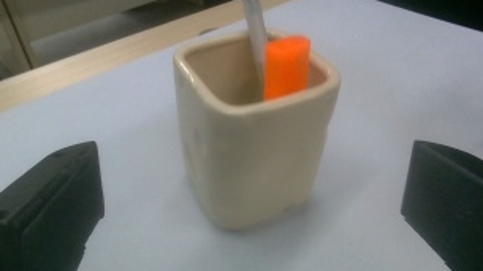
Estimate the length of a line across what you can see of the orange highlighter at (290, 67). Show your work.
True size ~ 2.2 cm
Edges: (264, 66), (307, 68)
Apparent size = sqrt((307 - 264)**2 + (68 - 66)**2) = 43 px
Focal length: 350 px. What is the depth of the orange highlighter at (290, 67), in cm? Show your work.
Depth = focal length * true size / apparent size = 350 * 2.2 / 43 = 17.9 cm
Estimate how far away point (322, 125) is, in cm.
19.8
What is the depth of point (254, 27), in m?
0.217
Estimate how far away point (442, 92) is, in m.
0.363
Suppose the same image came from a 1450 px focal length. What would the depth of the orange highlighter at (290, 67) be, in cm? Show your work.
Depth = focal length * true size / apparent size = 1450 * 2.2 / 43 = 74.2 cm
